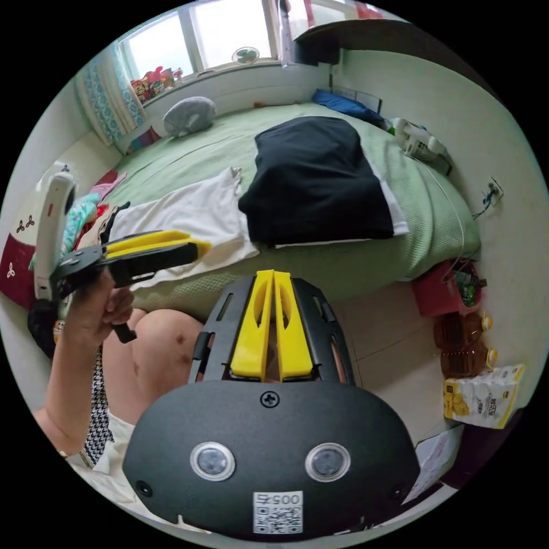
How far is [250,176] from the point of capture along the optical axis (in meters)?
0.43

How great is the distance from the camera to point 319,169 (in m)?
0.28

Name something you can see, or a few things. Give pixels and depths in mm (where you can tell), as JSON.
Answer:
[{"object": "grey cushion", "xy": [189, 114]}, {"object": "red basket", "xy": [440, 291]}, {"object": "shirt", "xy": [194, 214], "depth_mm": 403}, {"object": "folded black garment", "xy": [320, 177], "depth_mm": 273}]

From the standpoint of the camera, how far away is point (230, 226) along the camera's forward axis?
1.111ft

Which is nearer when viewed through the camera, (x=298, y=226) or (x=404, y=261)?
(x=298, y=226)

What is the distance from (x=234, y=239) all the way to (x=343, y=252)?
0.23 m

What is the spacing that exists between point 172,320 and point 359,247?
434 millimetres

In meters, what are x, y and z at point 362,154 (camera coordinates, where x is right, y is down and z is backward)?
(0.223, -0.318, -0.304)

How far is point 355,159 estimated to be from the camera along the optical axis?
298mm

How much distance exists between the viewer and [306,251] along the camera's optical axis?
32.3 cm

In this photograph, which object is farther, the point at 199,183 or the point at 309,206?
the point at 199,183

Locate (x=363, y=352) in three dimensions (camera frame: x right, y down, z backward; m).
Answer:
(0.450, 0.384, -0.699)

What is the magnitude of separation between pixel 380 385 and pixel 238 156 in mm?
1251

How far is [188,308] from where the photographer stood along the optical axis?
0.36 m

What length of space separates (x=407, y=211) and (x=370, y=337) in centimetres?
64.5

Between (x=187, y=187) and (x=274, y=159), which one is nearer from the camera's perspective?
(x=274, y=159)

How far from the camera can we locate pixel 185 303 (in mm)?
354

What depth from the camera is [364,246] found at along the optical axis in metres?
0.32
